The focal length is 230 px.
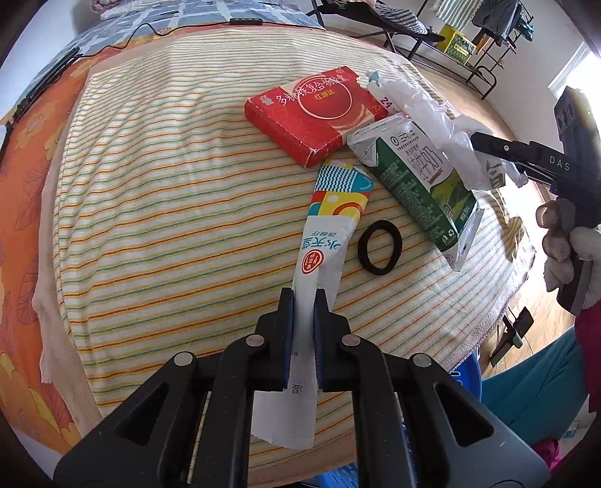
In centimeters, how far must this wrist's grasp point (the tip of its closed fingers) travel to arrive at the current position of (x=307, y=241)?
3.2

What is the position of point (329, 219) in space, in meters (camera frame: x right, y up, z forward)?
(0.017, 0.010, 0.135)

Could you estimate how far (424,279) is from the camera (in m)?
0.16

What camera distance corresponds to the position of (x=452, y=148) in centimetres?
15.5

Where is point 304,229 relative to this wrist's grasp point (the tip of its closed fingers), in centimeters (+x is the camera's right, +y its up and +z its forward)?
(0.2, 3.9, 0.9)

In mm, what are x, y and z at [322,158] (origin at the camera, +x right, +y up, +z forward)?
(16, 59, 168)

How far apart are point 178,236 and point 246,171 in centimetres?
6.5

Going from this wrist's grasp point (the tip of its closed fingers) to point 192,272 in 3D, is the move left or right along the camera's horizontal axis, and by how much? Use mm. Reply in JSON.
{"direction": "left", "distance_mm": 62}

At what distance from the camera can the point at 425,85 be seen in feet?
1.11

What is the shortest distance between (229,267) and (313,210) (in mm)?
61

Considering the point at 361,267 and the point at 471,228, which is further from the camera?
the point at 471,228

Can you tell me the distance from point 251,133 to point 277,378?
6.65 inches

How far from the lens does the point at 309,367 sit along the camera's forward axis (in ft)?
0.32

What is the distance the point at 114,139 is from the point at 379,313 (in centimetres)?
25.1

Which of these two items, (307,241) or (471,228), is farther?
(471,228)

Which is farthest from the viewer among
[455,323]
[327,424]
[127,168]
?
[455,323]

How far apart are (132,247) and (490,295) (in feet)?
1.04

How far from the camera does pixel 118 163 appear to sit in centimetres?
13.1

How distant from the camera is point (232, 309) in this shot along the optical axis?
0.12 m

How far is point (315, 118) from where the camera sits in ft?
0.55

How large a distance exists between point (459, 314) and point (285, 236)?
0.17 m

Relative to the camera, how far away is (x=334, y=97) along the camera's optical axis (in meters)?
0.18

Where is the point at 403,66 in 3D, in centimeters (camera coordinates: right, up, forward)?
(21.1, 35.2, 34.6)

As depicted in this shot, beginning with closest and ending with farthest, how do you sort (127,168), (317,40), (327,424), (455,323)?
(327,424) → (127,168) → (455,323) → (317,40)

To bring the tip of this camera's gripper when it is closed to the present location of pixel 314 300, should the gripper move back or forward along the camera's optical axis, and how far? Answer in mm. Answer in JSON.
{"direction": "back", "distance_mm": 23}

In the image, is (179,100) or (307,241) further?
(179,100)

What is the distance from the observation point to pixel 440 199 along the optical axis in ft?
0.54
